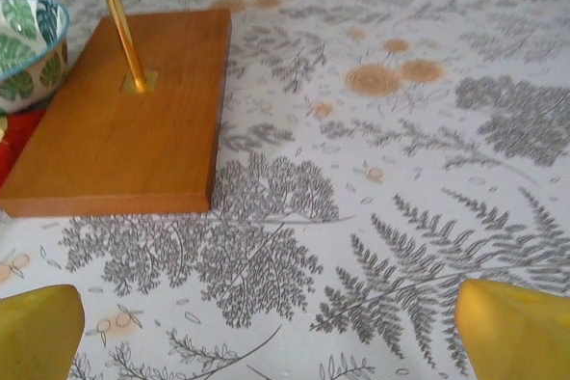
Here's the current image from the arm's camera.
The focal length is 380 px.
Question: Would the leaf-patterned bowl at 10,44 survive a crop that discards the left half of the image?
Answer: No.

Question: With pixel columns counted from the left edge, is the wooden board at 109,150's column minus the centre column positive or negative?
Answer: Negative.

